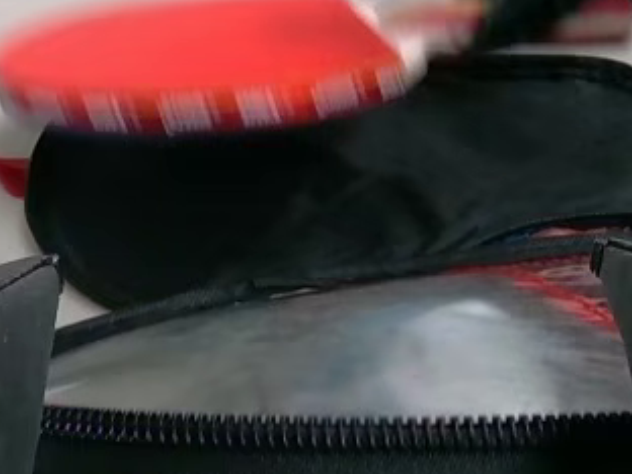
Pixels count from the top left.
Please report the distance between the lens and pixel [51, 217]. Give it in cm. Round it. 28
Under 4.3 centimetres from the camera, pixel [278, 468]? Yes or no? No.
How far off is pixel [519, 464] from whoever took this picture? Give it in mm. 94
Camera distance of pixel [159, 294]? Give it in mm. 257
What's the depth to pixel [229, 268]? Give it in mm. 262
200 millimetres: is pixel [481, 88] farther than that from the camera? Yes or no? Yes.
